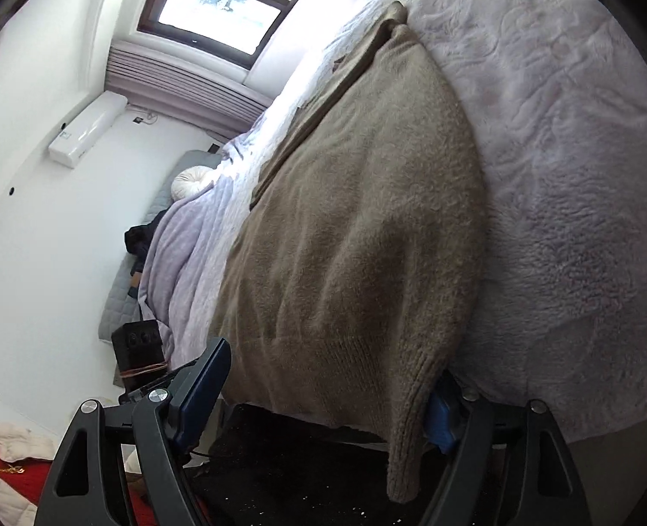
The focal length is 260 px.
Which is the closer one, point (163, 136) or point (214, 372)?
point (214, 372)

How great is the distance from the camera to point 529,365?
6.5 centimetres

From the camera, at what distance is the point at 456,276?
8.0 centimetres

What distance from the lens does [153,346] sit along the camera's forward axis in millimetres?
304

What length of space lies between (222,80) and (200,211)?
4.452 ft

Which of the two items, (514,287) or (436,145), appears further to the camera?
(436,145)

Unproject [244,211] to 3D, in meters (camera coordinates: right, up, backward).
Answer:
(-0.199, 0.132, -0.646)

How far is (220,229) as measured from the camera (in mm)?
1049

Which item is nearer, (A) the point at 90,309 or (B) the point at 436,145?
(B) the point at 436,145

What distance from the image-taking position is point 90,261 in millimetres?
1277

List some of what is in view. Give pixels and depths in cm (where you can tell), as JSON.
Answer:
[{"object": "air conditioner", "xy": [87, 125]}, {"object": "round pillow", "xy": [189, 180], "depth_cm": 158.6}, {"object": "window", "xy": [219, 10]}]

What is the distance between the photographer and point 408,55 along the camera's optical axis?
0.479 feet

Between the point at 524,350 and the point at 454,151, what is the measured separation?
0.078 metres

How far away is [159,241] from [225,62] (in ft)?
5.652

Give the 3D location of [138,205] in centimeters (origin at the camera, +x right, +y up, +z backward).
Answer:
(-140.5, 45.3, -162.6)

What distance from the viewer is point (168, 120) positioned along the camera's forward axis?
201.9 cm

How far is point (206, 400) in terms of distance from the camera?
0.262 ft

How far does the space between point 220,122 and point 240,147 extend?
2.995 ft
